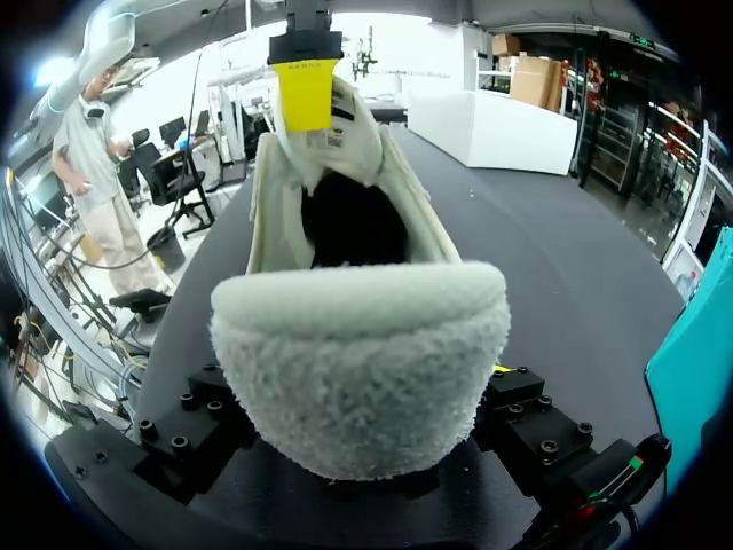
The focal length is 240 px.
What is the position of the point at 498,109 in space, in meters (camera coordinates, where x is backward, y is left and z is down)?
(-0.303, -0.223, -0.275)

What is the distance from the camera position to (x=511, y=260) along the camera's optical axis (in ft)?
0.647

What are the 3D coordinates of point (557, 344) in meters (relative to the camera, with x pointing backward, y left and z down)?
(-0.130, -0.137, 0.054)

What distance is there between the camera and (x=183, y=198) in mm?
1688

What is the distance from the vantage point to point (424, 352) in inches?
1.69

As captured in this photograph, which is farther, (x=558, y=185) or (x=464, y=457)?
(x=558, y=185)

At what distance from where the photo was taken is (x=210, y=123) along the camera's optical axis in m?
1.410

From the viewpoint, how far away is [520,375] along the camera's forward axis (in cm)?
7.0

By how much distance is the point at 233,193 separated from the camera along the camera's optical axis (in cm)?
157.7

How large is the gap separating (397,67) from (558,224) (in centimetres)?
412.0

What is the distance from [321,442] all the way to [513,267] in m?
0.207

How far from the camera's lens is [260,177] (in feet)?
0.267

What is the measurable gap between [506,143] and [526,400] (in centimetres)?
45.0

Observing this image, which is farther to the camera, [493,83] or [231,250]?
[493,83]

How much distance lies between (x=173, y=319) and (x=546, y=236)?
39.6cm

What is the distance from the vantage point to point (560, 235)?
228 millimetres

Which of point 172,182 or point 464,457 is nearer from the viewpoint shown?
point 464,457

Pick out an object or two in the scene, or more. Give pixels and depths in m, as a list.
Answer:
- fleecy heel collar (361, 367): 0.041 m
